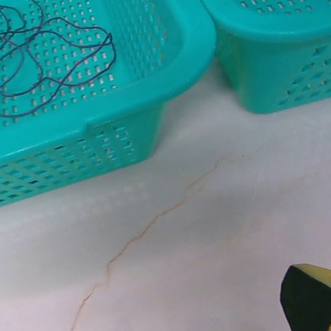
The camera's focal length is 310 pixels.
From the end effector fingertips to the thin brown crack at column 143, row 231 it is 104 mm.
